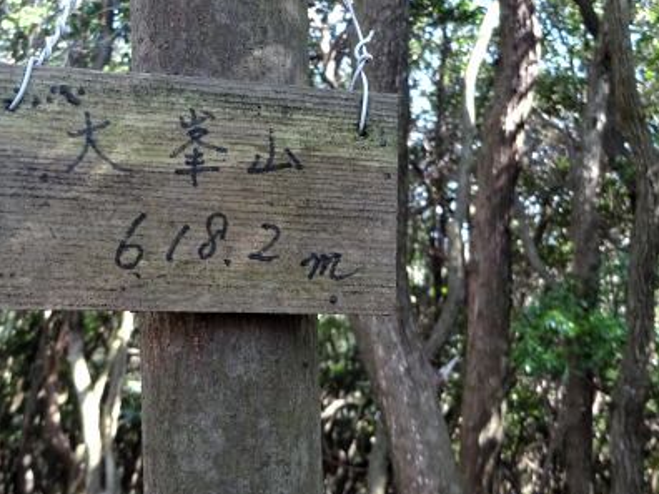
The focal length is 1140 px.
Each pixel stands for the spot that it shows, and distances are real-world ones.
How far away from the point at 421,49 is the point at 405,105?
192 inches

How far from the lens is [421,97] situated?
10510 millimetres

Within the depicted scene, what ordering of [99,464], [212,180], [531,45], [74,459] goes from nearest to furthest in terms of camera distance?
[212,180], [531,45], [99,464], [74,459]

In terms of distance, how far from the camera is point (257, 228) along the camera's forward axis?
1.46 meters

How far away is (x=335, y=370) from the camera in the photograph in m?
11.7

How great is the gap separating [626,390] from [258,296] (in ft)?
21.3

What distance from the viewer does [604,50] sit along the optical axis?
8307 mm

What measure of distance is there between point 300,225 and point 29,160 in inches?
14.0

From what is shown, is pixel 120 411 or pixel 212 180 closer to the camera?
pixel 212 180

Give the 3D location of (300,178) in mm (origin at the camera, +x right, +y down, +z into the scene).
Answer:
(-38, -90, 1492)

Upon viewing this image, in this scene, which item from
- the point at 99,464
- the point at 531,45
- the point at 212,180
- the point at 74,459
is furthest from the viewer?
the point at 74,459

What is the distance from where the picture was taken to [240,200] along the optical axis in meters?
1.45

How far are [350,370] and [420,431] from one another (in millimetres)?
6487

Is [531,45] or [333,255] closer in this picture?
[333,255]

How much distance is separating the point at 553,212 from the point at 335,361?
110 inches

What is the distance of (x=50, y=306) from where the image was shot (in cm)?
134

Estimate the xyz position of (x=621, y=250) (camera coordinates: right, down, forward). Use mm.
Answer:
(2544, 26, 10119)

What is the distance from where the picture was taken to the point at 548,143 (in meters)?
10.3

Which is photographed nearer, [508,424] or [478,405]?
[478,405]

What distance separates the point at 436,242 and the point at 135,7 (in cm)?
917

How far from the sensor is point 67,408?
11.9 metres

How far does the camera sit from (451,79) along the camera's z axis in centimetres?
1040

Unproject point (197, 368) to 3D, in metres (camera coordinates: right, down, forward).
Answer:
(-0.17, 0.16, 1.49)
